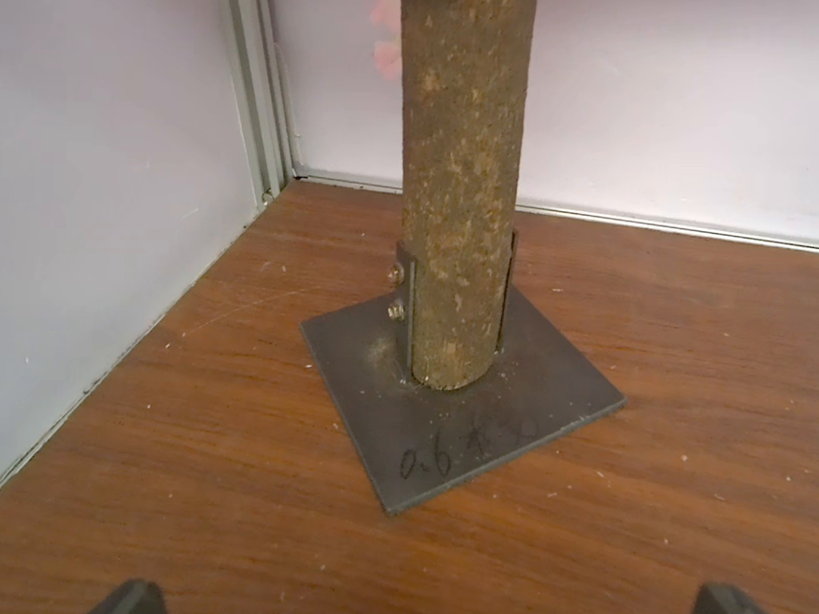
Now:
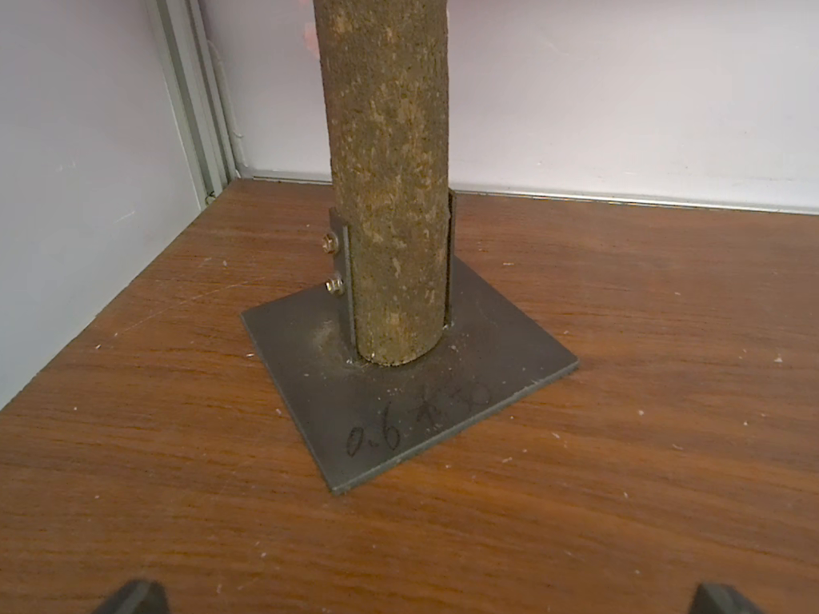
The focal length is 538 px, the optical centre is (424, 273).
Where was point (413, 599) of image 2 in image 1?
out of view
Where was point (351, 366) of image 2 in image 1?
[404, 386]
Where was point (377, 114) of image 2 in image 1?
[455, 165]
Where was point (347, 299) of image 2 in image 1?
[407, 325]
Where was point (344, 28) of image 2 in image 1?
[431, 86]
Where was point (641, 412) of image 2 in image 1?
[685, 458]
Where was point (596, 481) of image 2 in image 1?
[638, 525]
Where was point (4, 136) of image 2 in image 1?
[90, 140]
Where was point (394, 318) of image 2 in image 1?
[451, 348]
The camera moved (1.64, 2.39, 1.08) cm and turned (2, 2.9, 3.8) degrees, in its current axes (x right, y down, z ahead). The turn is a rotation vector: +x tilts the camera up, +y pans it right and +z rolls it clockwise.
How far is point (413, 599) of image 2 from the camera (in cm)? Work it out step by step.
In image 1: out of view, so can't triangulate
Estimated depth ≈ 19.2 cm
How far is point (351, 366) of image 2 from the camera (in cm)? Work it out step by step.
In image 1: (404, 386)
Lens distortion: small
Corrected for the turn = (404, 386) rotated by (-2, -2.9, -3.8) degrees = (385, 408)
Parallax in y = 408 - 366 = 42 px
Pixels from centre = 408 - 273 = 135 px
Depth = (focal length × move down - pixels from centre × move ahead) / parallax = (538 × 2.39 - 135 × 1.08) / 42 = (1285.82 - 145.8) / 42 = 1140.02 / 42 = 27.1 cm
